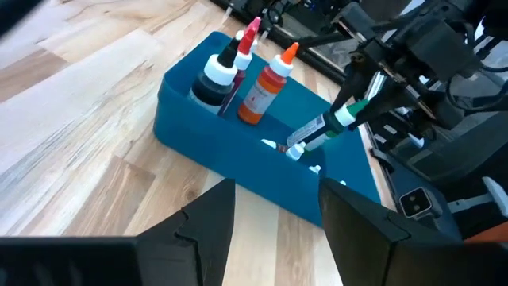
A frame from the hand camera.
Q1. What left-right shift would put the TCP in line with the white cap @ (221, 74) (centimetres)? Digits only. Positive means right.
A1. -4.1

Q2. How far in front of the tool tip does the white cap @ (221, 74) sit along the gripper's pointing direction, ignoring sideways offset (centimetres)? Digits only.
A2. 13.6

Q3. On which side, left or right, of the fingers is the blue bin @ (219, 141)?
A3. left

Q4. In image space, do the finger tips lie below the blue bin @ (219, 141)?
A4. Yes

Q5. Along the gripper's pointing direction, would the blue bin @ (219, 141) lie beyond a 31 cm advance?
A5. No

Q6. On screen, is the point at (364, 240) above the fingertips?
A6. No

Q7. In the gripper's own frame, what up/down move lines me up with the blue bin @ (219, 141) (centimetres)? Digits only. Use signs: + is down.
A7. 2.5

